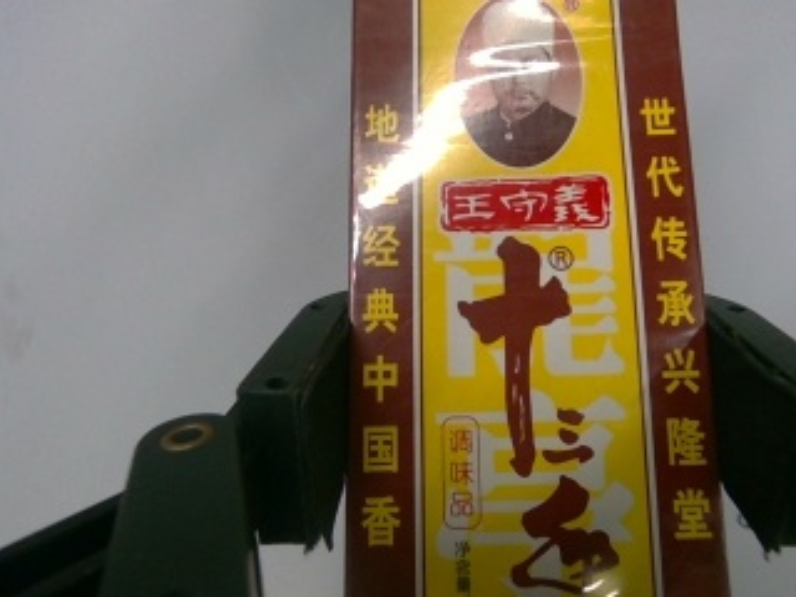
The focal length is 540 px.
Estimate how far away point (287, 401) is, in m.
0.062
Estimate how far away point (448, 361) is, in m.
0.077
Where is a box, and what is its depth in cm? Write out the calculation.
Pixel: (533, 476)
Opposite edges: (351, 298), (702, 298)
Size in pixels = 702 - 351 = 351 px
Real size ≈ 5.1 cm
Depth = focal length × real size / size in pixels = 540 × 5.1 / 351 = 7.8 cm
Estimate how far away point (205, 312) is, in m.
0.183
